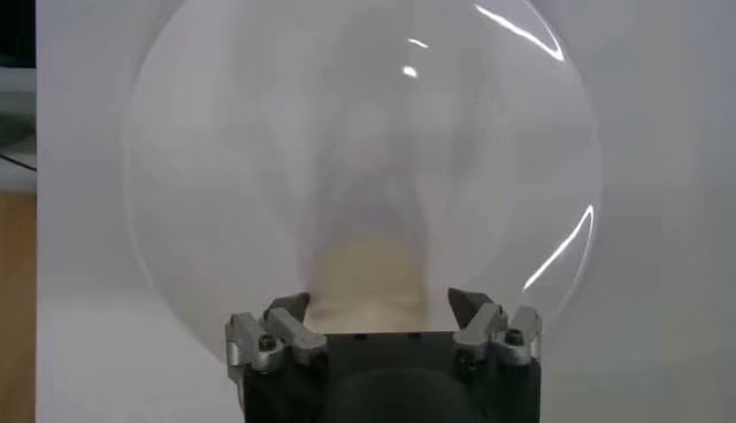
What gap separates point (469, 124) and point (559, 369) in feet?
0.63

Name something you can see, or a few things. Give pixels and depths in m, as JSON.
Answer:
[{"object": "bun", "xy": [370, 276], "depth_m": 0.263}]

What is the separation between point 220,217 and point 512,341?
19.1 centimetres

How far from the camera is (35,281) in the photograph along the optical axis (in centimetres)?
95.7

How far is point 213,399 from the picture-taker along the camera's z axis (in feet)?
0.82

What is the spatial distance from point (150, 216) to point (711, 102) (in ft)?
1.42

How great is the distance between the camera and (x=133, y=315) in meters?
0.25

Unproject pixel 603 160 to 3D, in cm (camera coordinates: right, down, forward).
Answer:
(18.0, -4.5, 29.2)

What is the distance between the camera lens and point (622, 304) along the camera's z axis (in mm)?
287

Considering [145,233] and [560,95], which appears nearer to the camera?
[145,233]

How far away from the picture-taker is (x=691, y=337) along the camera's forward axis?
0.29m

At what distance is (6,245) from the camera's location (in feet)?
3.14

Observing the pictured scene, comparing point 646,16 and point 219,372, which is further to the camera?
point 646,16

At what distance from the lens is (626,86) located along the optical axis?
29.9 centimetres

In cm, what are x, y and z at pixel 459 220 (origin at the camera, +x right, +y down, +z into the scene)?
(6.4, 0.1, 27.5)

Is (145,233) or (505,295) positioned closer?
(145,233)

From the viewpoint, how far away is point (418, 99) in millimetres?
274

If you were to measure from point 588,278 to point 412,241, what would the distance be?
13.9 centimetres
